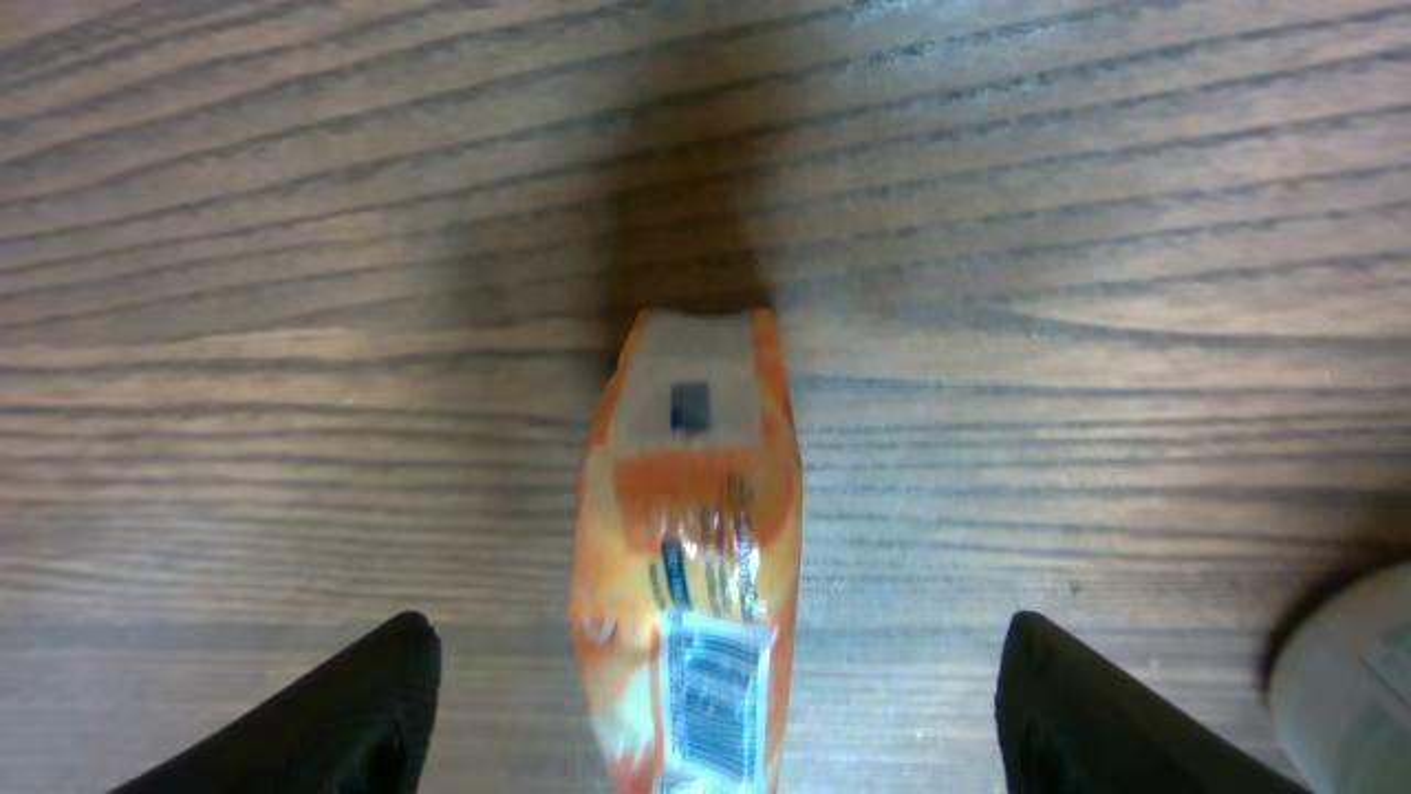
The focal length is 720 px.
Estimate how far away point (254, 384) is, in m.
0.145
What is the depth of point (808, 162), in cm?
11.8
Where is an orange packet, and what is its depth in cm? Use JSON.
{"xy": [684, 598], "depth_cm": 9.2}
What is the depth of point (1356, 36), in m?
0.104
